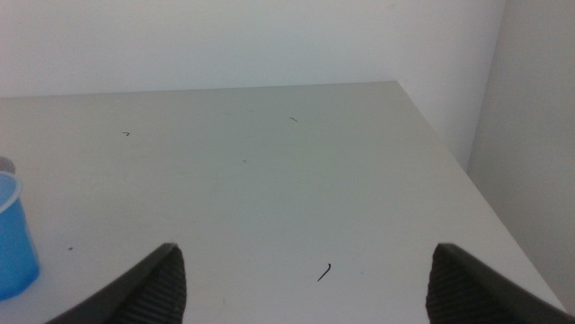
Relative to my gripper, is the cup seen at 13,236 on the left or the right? Confirmed: left.
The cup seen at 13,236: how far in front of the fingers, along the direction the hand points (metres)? Still 0.150 m.
